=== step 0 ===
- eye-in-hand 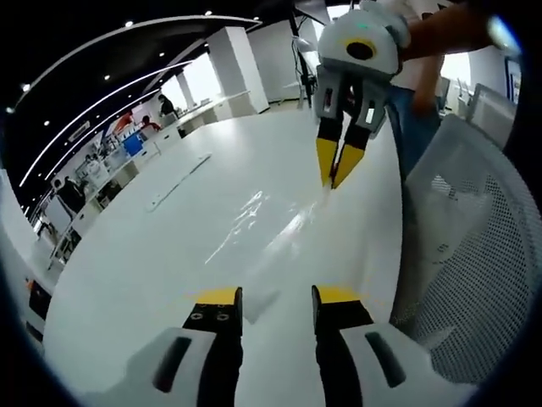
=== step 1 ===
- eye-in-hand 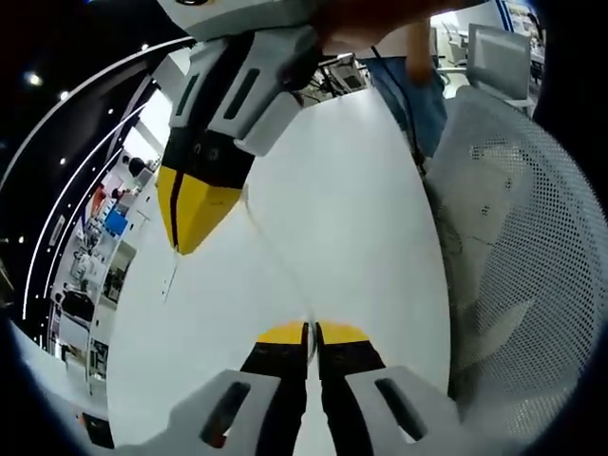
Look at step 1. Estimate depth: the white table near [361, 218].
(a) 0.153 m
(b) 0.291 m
b
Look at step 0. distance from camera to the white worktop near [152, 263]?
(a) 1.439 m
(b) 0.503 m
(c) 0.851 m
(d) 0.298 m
d
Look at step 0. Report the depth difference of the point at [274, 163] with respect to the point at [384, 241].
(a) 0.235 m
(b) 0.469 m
a
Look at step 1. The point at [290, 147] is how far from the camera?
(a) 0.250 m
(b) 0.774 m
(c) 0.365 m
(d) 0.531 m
d
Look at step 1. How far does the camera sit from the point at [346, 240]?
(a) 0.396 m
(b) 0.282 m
b
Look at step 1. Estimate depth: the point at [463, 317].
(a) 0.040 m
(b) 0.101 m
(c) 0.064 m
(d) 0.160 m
d
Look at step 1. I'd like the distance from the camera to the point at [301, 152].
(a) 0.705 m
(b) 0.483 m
b
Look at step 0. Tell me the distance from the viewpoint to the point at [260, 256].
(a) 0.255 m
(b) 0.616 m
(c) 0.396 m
a
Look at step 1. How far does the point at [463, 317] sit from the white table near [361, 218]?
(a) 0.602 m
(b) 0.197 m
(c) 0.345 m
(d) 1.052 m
b
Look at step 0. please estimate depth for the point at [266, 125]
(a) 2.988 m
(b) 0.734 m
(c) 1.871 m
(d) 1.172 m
b
